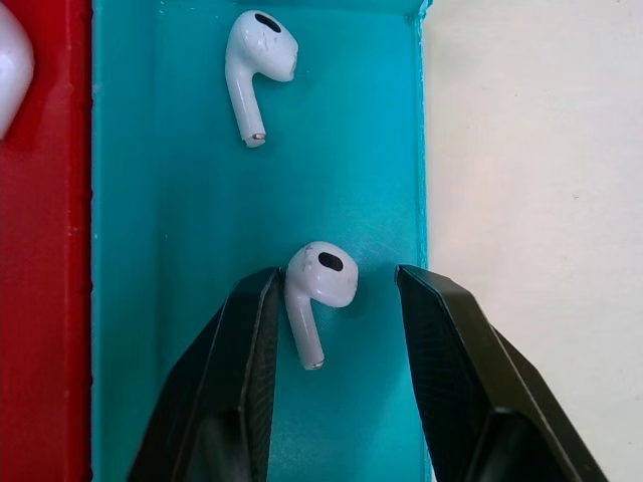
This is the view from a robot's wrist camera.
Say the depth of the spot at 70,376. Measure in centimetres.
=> Maybe 7.0cm.
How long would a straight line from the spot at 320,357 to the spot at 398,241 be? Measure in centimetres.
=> Somewhere around 3.8cm.
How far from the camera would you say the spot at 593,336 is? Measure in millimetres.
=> Maybe 121mm.
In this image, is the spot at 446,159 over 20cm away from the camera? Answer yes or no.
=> no
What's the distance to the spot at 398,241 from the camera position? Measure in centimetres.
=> Roughly 11.1cm from the viewpoint.
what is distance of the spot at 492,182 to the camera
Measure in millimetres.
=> Approximately 116mm.
